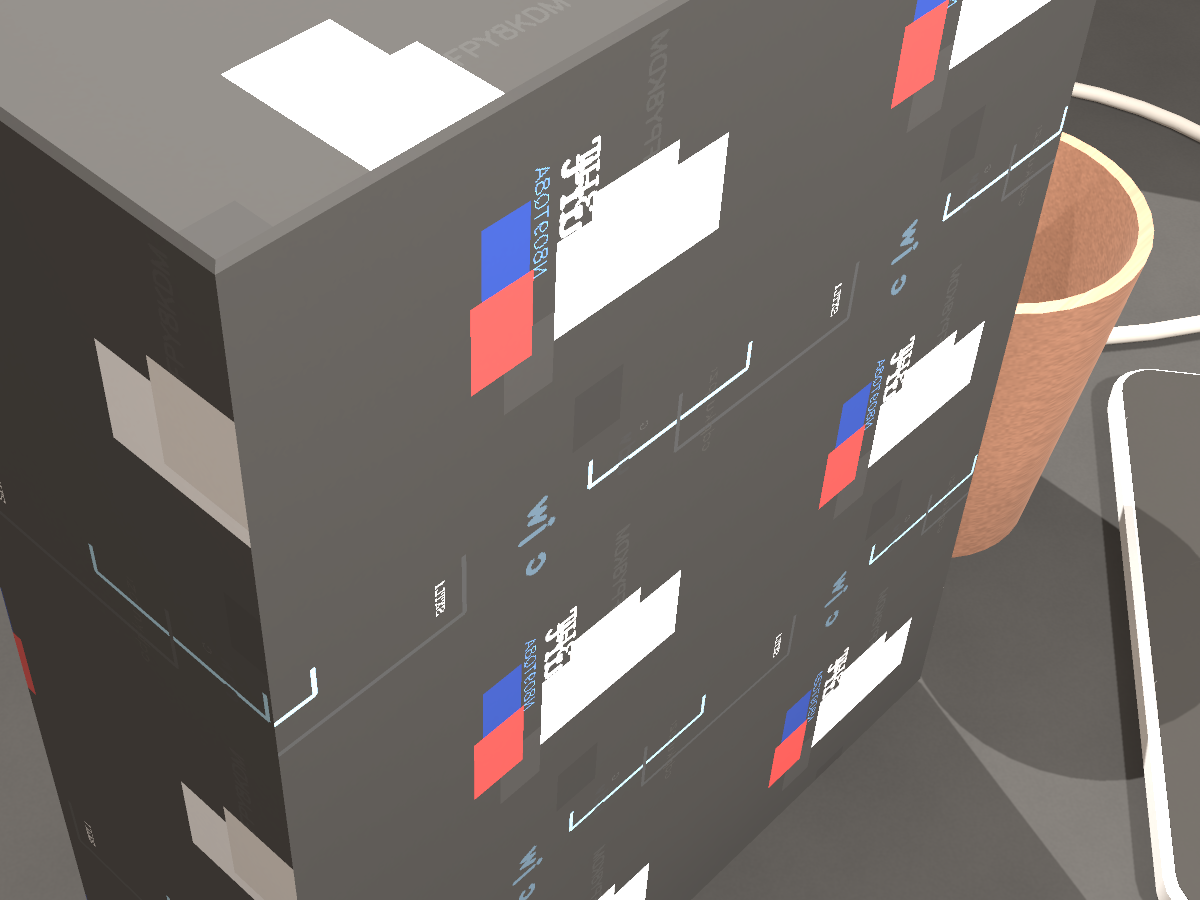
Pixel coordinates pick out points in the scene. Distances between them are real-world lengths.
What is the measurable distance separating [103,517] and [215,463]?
3.6 centimetres

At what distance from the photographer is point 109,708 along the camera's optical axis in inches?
10.04

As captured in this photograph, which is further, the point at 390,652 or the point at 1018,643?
the point at 1018,643

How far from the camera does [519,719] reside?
0.264 metres

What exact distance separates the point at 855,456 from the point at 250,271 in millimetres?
155

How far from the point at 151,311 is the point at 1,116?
0.024 metres

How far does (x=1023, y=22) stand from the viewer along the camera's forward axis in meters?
0.271

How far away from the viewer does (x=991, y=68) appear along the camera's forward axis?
0.270m

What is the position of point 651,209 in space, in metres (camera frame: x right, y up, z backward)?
(0.006, 0.028, -0.220)

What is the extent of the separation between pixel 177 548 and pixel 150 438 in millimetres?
16

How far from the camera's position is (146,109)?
0.605 ft

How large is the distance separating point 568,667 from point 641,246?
71mm

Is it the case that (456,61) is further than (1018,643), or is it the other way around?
(1018,643)

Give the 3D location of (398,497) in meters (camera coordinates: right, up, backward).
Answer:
(-0.022, -0.005, -0.211)

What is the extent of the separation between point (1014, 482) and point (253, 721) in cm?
23.1

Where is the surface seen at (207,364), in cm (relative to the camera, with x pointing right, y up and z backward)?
(-3.7, 0.8, -17.9)

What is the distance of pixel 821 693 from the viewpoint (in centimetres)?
35.8

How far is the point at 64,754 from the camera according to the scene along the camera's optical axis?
0.924 feet

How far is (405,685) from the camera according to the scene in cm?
23.4

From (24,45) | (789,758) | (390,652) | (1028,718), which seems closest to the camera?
(24,45)

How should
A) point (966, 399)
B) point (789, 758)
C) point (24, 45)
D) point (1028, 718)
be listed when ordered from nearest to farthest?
1. point (24, 45)
2. point (966, 399)
3. point (789, 758)
4. point (1028, 718)

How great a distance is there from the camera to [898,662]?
385mm
